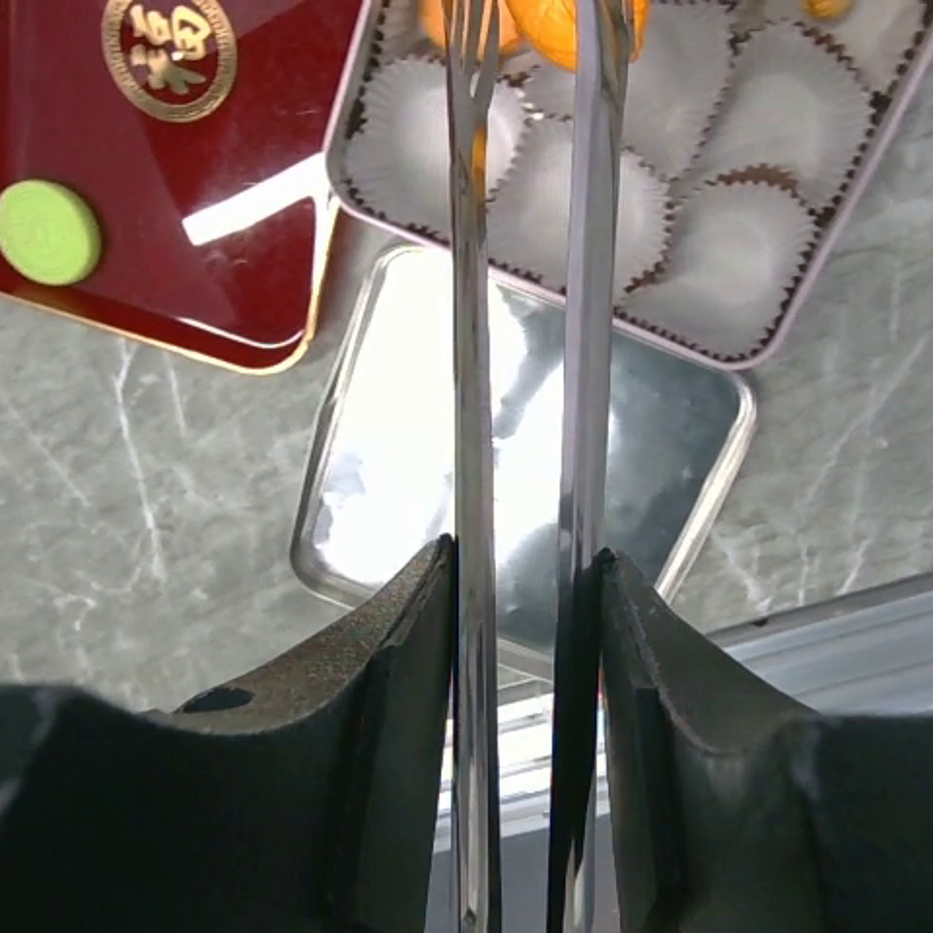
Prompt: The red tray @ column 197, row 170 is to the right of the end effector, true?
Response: no

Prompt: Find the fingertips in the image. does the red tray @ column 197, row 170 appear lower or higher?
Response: higher

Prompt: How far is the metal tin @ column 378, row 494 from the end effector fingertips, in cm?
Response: 24.5

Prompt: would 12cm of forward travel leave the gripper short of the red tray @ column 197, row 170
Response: yes

